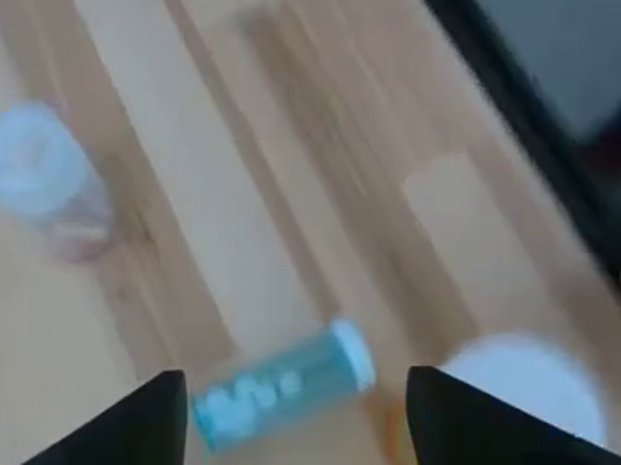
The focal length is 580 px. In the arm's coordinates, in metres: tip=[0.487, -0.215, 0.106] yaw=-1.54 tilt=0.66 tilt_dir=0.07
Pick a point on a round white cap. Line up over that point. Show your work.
Round white cap: at (512, 365)
Going straight down, the gripper lands at: (279, 434)
Error right in the picture ≈ 0.057 m
Error up in the picture ≈ 0.011 m
Picture right, in the arm's axes = (cos(yaw), sin(yaw)) = (cos(-1.54), sin(-1.54)) = (0.031, -1.000)
Picture up, in the arm's axes = (-sin(yaw), cos(yaw)) = (1.000, 0.031)
Move = error right × picture right + error up × picture up = 0.057 × (0.031, -1.000) + 0.011 × (1.000, 0.031) = (0.013, -0.057) m
New position = tip + move = (0.487, -0.215) + (0.013, -0.057) = (0.500, -0.272) m
Length of the move = √(0.013² + (-0.057)²) = 0.058 m
Lined up before moving (within 0.02 m)? 0.058 ≥ 0.02, so no
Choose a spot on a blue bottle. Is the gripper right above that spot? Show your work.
Blue bottle: at (315, 373)
Going straight down, the gripper lands at: (279, 434)
Error right in the picture ≈ 0.012 m
Error up in the picture ≈ 0.019 m
Picture right, in the arm's axes = (cos(yaw), sin(yaw)) = (cos(-1.54), sin(-1.54)) = (0.031, -1.000)
Picture up, in the arm's axes = (-sin(yaw), cos(yaw)) = (1.000, 0.031)
Move = error right × picture right + error up × picture up = 0.012 × (0.031, -1.000) + 0.019 × (1.000, 0.031) = (0.019, -0.011) m
New position = tip + move = (0.487, -0.215) + (0.019, -0.011) = (0.506, -0.226) m
Length of the move = √(0.019² + (-0.011)²) = 0.022 m
Lined up (within 0.02 m)? 0.022 ≥ 0.02, so no
